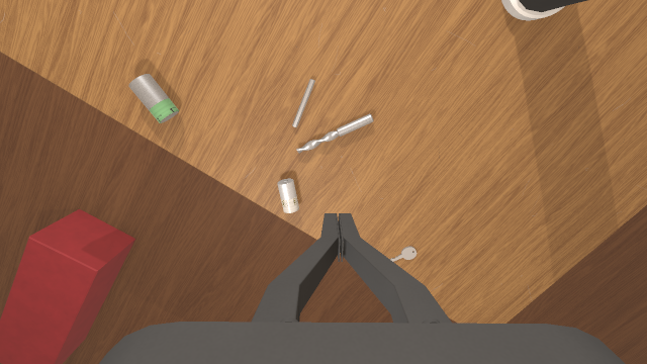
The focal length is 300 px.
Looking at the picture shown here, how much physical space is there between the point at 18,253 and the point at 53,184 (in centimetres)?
42.5

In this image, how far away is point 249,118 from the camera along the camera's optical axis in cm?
44.6

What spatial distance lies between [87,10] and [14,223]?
1385mm

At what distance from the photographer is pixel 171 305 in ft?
4.59

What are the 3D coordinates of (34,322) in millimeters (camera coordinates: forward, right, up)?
(1156, -1130, -548)

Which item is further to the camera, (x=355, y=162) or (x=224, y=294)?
(x=224, y=294)

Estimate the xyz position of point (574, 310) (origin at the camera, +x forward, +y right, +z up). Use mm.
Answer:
(1340, 1140, -585)

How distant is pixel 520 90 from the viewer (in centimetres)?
42.1

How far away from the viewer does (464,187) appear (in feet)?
1.56

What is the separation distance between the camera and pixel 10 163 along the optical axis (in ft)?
3.83

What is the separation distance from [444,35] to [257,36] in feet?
0.84

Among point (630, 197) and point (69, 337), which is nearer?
point (630, 197)

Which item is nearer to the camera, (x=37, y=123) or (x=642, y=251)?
(x=37, y=123)

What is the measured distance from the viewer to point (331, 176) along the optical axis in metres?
0.47

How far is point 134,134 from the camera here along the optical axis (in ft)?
3.65

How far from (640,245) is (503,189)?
4.196 ft

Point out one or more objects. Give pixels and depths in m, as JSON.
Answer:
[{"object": "key", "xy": [405, 254], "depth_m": 0.518}, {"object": "battery", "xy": [288, 195], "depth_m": 0.461}]

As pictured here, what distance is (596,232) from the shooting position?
1.627 ft
